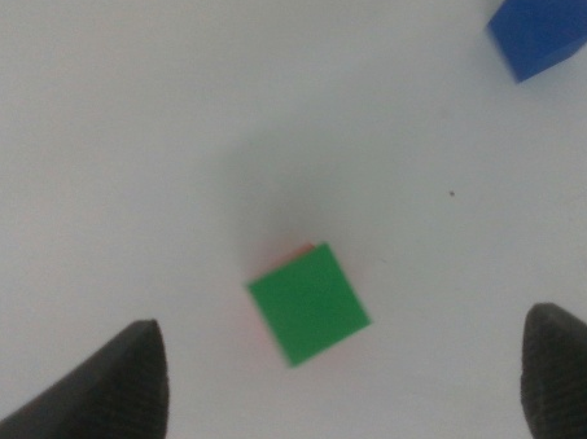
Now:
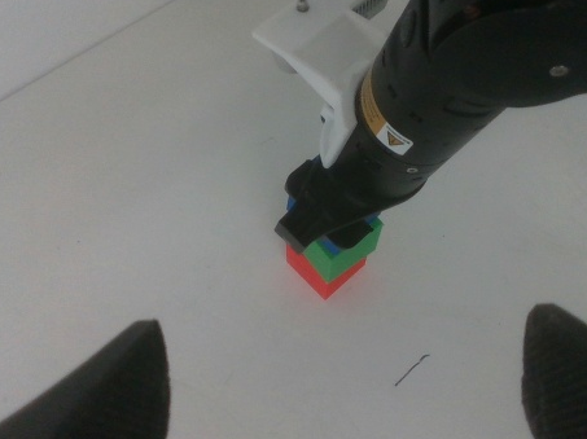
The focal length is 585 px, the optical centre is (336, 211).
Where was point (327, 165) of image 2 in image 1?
moved
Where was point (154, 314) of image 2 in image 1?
[82, 331]
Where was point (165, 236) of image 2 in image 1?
[105, 225]
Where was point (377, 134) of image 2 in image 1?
moved
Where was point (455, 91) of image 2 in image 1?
moved
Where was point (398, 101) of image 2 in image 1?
moved
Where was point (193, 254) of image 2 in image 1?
[139, 255]
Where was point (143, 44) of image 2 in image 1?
out of view
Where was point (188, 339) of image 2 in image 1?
hidden
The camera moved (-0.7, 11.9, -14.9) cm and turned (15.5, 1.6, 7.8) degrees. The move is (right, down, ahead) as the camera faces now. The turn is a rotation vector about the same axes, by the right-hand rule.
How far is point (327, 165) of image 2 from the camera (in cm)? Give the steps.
Match in image 1: it moved, so can't triangulate
Estimated depth ≈ 33.1 cm
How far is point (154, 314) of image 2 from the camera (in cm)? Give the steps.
Match in image 1: (82, 331)
Lens distortion: small
Without the rotation = (82, 331) rotated by (-15.5, -1.6, -7.8) degrees = (66, 554)
Parallax in y = 554 − 314 = 240 px
Pixels from centre = 554 − 211 = 343 px
Depth = (focal length × move down − pixels from centre × move ahead) / parallax = (585 × 11.9 − 343 × (-14.9)) / 240 = (6961.5 − (-5110.7)) / 240 = 12072.2 / 240 = 50.3 cm
